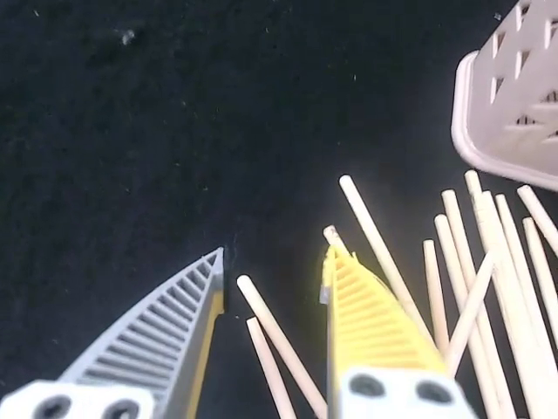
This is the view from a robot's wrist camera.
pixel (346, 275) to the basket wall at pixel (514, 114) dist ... 104 millimetres
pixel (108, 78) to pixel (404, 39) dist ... 152 millimetres
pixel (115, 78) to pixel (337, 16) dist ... 118 millimetres
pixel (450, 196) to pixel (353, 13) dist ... 110 millimetres
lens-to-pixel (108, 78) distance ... 185 millimetres
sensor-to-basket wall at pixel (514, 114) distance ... 161 millimetres
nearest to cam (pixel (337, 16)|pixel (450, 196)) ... pixel (450, 196)
